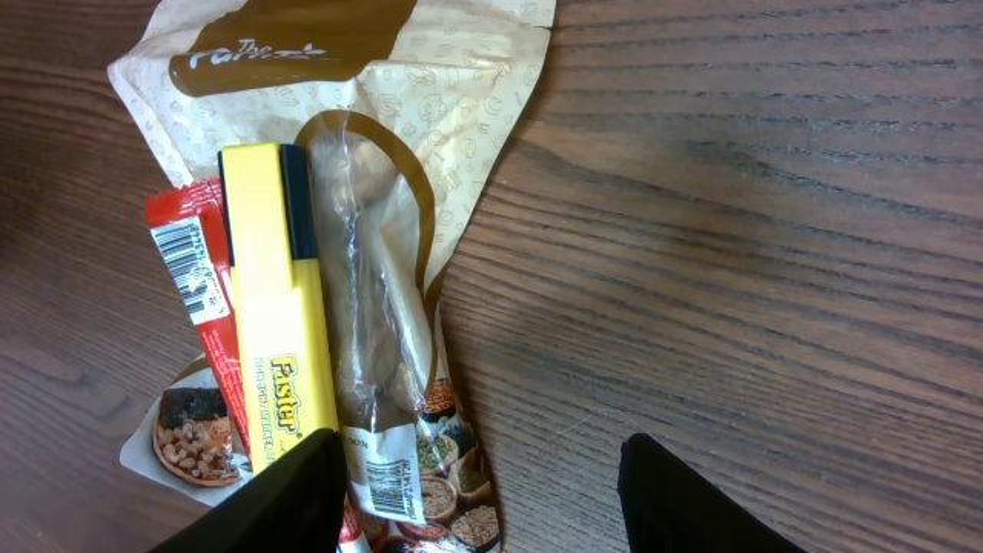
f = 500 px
### Should the robot move its gripper left or right to get away from the packet near (384, 83)?
A) right
B) left
A)

### Moving the packet near (384, 83) toward the yellow highlighter near (278, 301): up or down, as seen in the picture?
A) up
B) down
B)

### As pictured, are the gripper fingers to the right or the left of the yellow highlighter near (278, 301)?
A) left
B) right
B)

